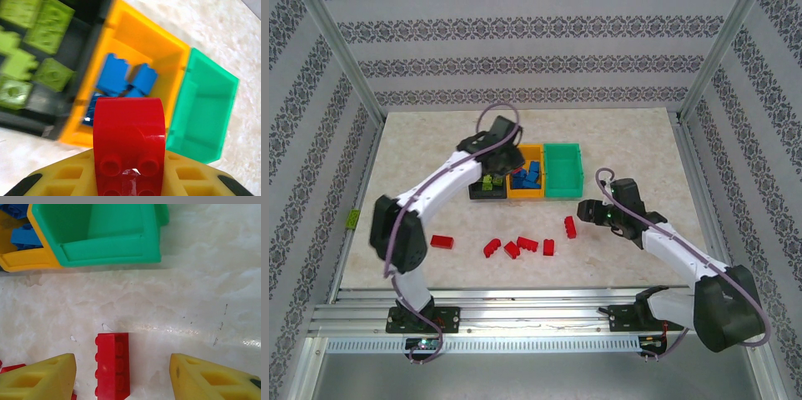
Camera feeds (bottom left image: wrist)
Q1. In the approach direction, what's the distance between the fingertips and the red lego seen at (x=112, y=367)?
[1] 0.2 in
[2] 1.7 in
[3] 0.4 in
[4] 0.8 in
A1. 2

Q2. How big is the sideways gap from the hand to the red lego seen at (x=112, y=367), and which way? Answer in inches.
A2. left 0.4 in

